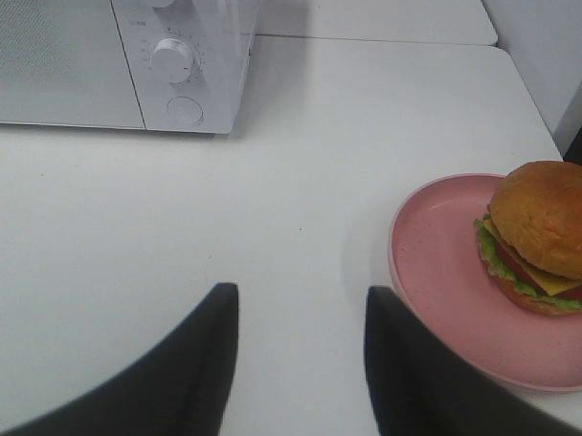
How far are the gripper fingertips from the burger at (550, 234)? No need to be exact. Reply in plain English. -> Measured from the fingertips, the burger at (550, 234) is 26 centimeters away.
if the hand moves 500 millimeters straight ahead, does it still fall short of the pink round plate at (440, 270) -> No
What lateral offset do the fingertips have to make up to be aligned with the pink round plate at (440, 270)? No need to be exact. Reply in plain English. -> The TCP must translate sideways to align with the pink round plate at (440, 270), by 12 centimeters to the right.
